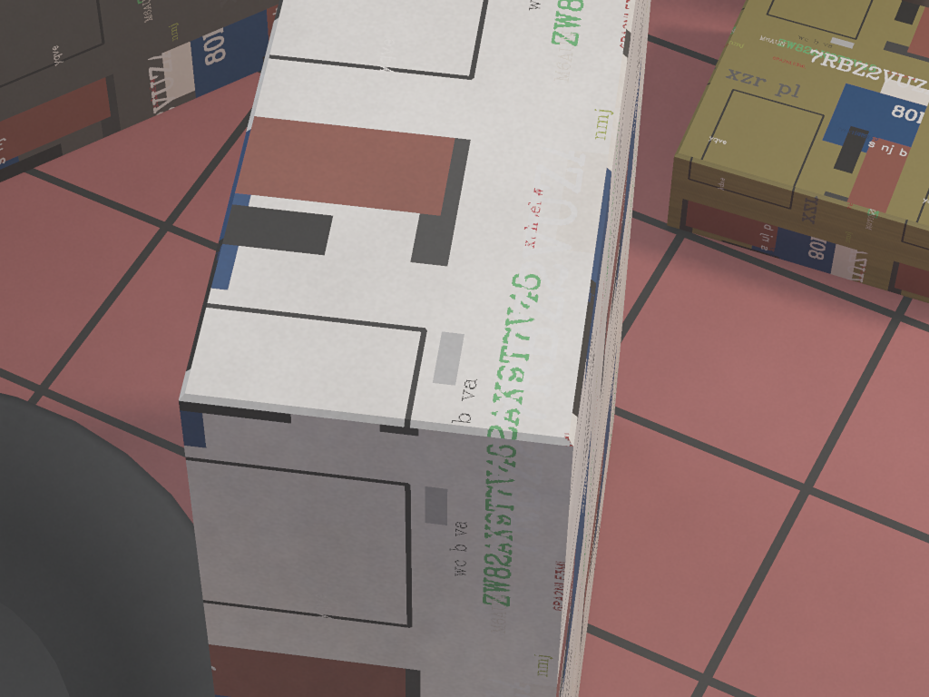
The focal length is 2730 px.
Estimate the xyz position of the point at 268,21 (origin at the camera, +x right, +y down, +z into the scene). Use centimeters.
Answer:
(-5.0, -8.4, 69.7)

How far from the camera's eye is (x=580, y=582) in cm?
49.8

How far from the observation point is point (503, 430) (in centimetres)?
37.6

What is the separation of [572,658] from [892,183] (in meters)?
0.192

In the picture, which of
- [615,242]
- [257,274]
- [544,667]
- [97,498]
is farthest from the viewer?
[97,498]

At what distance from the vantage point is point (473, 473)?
1.260ft

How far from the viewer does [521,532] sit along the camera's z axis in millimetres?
394

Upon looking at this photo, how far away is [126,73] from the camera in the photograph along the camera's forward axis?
682 mm

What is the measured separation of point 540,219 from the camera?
400 millimetres

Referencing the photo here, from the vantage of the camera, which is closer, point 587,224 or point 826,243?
point 587,224

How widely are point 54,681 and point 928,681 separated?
0.191m

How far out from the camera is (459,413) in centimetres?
37.8

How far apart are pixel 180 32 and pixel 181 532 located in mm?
149

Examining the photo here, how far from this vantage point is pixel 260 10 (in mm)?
693

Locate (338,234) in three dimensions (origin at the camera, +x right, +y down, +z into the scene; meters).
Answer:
(-0.018, -0.017, 0.398)

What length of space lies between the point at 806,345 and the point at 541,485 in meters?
0.282

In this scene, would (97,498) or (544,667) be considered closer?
(544,667)

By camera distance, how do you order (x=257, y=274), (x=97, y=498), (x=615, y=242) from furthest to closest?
(x=97, y=498) > (x=615, y=242) > (x=257, y=274)

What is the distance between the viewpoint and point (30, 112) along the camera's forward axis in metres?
0.673

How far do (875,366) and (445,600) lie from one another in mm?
264

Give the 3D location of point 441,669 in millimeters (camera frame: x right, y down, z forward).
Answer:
(-4, 50, 427)

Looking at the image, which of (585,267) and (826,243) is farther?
(826,243)

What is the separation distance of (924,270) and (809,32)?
71mm
